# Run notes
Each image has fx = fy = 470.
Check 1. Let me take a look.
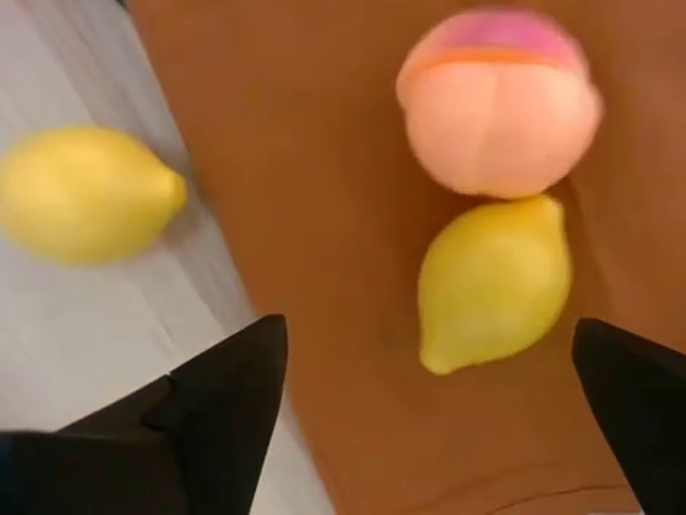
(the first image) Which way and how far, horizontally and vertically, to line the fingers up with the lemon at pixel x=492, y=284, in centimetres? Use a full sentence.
For the TCP to aim directly at the lemon at pixel x=492, y=284, the required in-plane correction is 2.1cm right and 0.2cm up.
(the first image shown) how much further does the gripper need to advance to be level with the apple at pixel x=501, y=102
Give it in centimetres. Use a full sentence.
The along-axis distance from the fingertips to the apple at pixel x=501, y=102 works out to 2.9cm.
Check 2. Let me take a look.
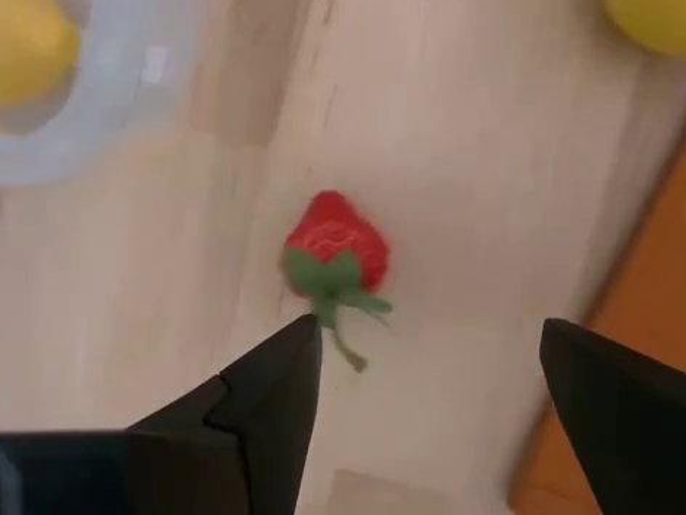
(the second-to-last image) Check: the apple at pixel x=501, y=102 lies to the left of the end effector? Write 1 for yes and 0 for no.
0
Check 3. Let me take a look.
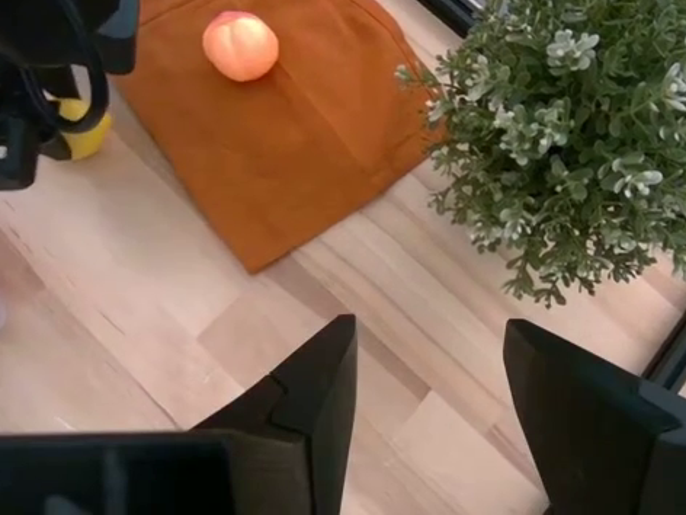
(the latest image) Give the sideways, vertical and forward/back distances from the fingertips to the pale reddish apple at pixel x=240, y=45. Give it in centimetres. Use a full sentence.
In gripper coordinates, the offset from the fingertips to the pale reddish apple at pixel x=240, y=45 is 11.7cm left, 8.0cm up and 29.1cm forward.
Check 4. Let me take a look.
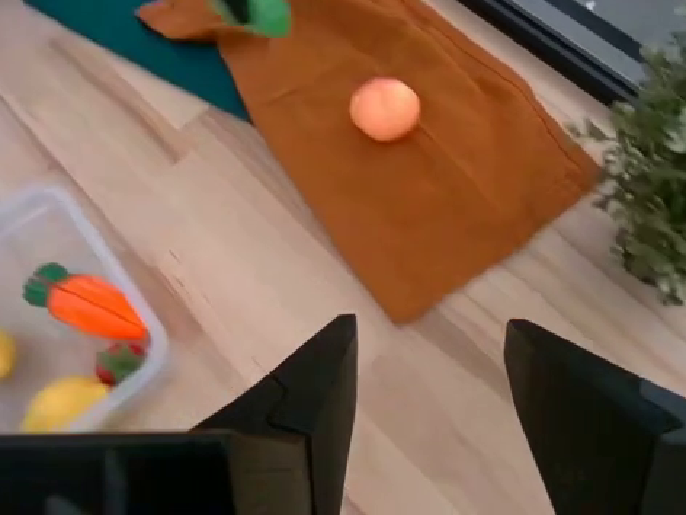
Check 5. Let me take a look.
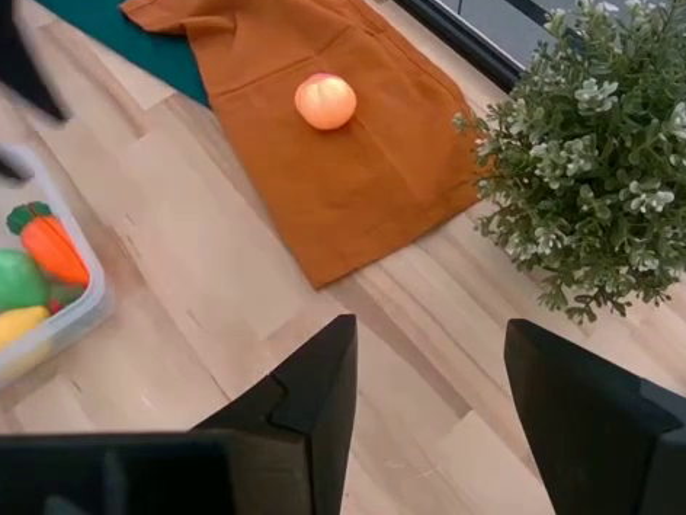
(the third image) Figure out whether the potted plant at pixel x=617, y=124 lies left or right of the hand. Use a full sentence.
In the photo, the potted plant at pixel x=617, y=124 is found to the right of the gripper.
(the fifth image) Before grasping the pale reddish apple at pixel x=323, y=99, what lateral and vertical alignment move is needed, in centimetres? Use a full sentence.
To line the gripper up with the pale reddish apple at pixel x=323, y=99, it should move 6.3cm left and 3.9cm up.
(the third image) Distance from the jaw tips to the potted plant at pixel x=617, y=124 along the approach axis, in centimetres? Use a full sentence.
The along-axis distance from the fingertips to the potted plant at pixel x=617, y=124 works out to 11.9cm.
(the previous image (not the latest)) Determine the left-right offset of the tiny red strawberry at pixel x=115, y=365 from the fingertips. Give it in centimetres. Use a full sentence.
Relative to the jaws, the side-to-side position of the tiny red strawberry at pixel x=115, y=365 is 19.1cm left.
